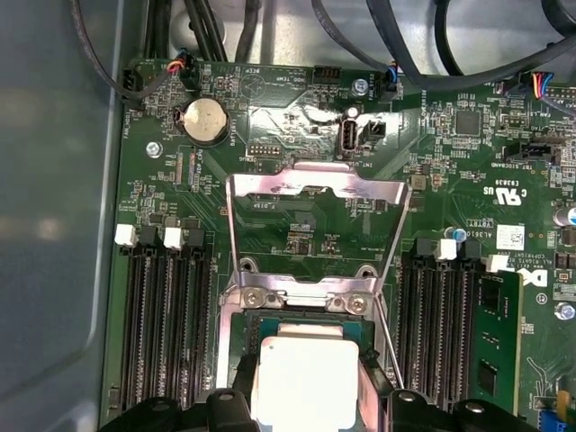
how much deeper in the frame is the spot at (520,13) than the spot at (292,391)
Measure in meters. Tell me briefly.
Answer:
Around 0.033 meters, I think.
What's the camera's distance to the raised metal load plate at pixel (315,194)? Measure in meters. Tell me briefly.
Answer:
Estimated at 0.167 meters.
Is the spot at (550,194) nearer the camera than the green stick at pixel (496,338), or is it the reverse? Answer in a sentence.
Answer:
It's the green stick at pixel (496,338).
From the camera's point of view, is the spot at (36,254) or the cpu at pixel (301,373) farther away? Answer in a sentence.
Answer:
The cpu at pixel (301,373) is the more distant one.
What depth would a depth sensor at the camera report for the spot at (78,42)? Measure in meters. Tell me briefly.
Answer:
Somewhere near 0.135 meters.
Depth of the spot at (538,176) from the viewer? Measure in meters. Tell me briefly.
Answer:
Around 0.167 meters.
